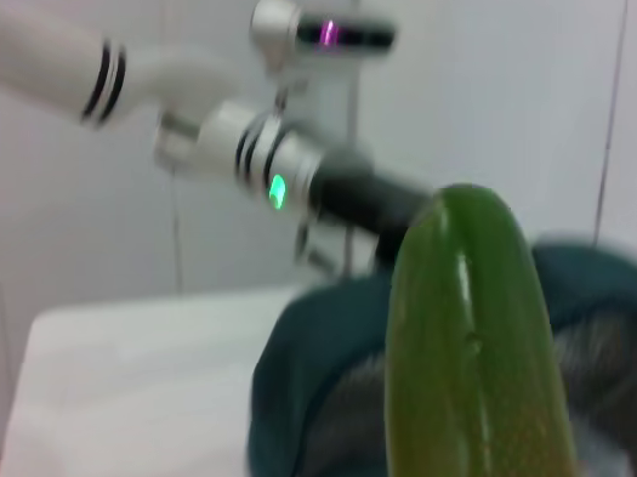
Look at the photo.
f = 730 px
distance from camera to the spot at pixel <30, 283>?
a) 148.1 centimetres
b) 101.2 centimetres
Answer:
a
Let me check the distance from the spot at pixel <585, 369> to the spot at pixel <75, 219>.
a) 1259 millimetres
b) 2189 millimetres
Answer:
a
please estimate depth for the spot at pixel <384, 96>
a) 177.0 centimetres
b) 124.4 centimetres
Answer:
b
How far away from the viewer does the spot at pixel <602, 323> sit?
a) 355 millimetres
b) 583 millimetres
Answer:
a
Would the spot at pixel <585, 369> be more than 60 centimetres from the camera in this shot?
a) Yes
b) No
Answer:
b
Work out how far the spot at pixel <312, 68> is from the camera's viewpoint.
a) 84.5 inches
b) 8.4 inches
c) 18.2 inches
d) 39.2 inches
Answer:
c
